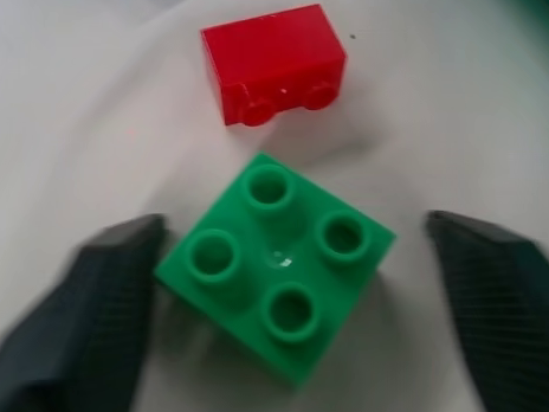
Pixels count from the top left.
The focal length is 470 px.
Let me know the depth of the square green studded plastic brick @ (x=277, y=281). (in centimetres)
roughly 8.4 centimetres
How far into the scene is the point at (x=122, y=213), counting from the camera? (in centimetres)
roughly 11.2 centimetres
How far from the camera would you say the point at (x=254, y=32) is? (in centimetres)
roughly 11.1 centimetres
